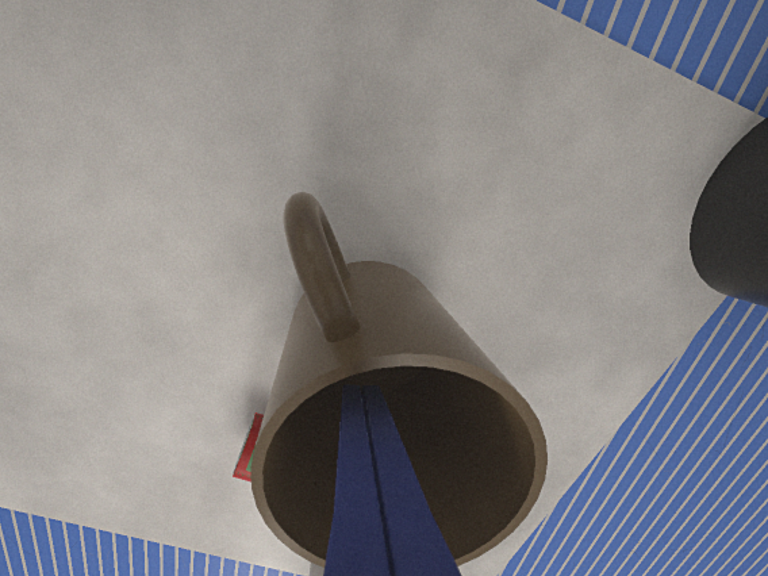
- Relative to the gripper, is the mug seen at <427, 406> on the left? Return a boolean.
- false
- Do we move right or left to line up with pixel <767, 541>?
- right
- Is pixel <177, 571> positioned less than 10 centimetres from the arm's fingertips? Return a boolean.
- false
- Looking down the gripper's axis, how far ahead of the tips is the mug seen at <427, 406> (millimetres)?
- 44 millimetres
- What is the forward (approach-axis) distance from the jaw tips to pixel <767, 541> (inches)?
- 3.2 inches
